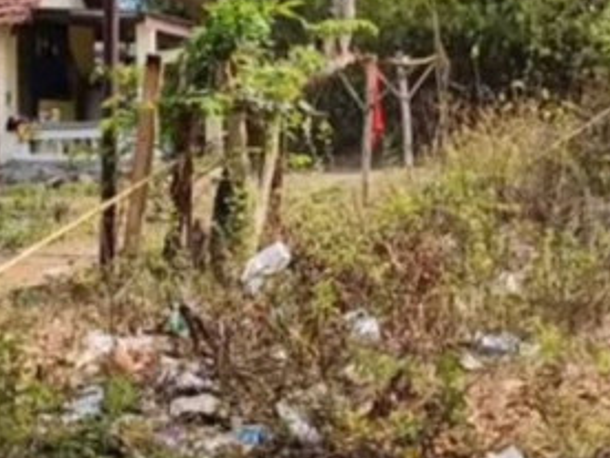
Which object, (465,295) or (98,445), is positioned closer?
(98,445)

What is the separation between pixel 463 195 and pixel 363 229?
1.01 m

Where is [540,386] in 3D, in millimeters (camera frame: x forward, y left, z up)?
(4880, -810, -542)

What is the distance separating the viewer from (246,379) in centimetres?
496

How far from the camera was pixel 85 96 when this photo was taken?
70.6 ft

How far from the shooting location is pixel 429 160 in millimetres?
10585

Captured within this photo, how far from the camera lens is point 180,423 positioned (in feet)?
15.5

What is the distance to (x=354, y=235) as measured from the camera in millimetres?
6791

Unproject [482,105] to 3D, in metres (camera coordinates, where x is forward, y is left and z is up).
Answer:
(12.99, -1.64, 1.14)

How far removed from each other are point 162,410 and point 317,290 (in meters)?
0.91

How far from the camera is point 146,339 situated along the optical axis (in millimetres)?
5856

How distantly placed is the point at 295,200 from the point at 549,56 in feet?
26.9

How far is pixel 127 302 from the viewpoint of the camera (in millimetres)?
6331

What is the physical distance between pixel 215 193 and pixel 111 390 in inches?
105

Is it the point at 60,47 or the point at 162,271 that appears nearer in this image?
the point at 162,271

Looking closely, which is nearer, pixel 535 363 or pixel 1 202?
pixel 535 363

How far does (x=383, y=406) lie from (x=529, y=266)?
219 cm

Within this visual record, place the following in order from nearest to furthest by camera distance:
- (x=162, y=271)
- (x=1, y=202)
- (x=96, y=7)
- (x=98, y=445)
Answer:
(x=98, y=445)
(x=162, y=271)
(x=1, y=202)
(x=96, y=7)

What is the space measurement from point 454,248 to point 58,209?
5.37 m

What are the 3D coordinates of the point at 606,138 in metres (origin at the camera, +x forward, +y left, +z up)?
(11.10, -2.39, 0.71)

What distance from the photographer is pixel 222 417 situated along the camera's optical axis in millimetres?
4756

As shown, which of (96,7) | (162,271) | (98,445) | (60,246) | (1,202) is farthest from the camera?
(96,7)

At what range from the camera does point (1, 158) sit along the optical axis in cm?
1908
